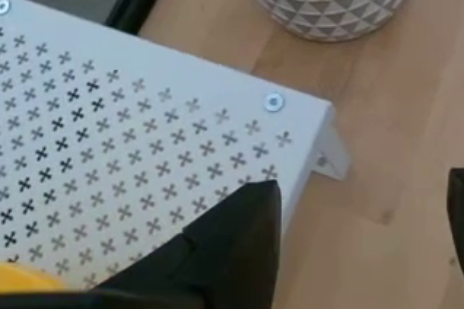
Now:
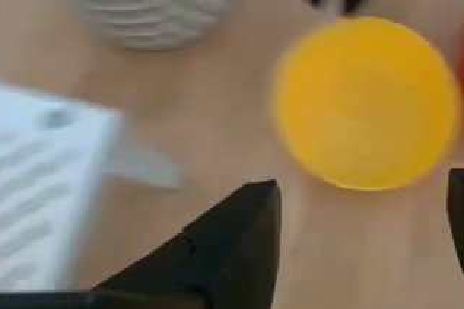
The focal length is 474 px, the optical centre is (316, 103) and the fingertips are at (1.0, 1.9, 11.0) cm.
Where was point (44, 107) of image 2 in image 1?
[265, 89]
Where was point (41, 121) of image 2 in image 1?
[262, 102]
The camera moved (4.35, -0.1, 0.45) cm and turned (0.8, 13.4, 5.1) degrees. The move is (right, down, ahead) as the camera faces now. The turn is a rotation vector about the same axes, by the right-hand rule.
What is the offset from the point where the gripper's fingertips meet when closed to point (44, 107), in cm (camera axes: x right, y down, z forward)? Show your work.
In image 1: (265, 89)
Lens distortion: small
With the camera's turn undone = (265, 89) rotated by (-0.8, -13.4, -5.1) degrees = (147, 105)
Parallax in x = 147 - 44 = 103 px
Pixels from centre = 147 - 316 = -169 px
Depth = (focal length * move right - pixels from centre * move ahead) / parallax = (474 * 4.35 - (-169) * 0.45) / 103 = (2061.9 - (-76.05)) / 103 = 2137.95 / 103 = 20.8 cm
Right of the camera = (x - centre x) * depth / focal length = (44 - 316) * 20.8 / 474 = -11.9 cm
Down from the camera = (y - centre y) * depth / focal length = (107 - 103) * 20.8 / 474 = 0.2 cm
From the fingertips = (right, down, depth) - fingertips = (-11.9, 0.2, 20.8) - (1.0, 1.9, 11.0) = (-12.9, -1.7, 9.8) cm
If I closed now, would that point be between the fingertips? no
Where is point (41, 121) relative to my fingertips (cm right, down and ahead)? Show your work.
In image 1: (262, 102)
Lens distortion: small
With the camera's turn undone = (262, 102) rotated by (-0.8, -13.4, -5.1) degrees = (145, 119)
Parallax in x = 145 - 41 = 104 px
Pixels from centre = 145 - 316 = -171 px
Depth = (focal length * move right - pixels from centre * move ahead) / parallax = (474 * 4.35 - (-171) * 0.45) / 104 = (2061.9 - (-76.95)) / 104 = 2138.85 / 104 = 20.6 cm
Right of the camera = (x - centre x) * depth / focal length = (41 - 316) * 20.6 / 474 = -12.0 cm
Down from the camera = (y - centre y) * depth / focal length = (121 - 103) * 20.6 / 474 = 0.8 cm
From the fingertips = (right, down, depth) - fingertips = (-12.0, 0.8, 20.6) - (1.0, 1.9, 11.0) = (-13.0, -1.1, 9.6) cm
If I closed now, would that point be between the fingertips? no
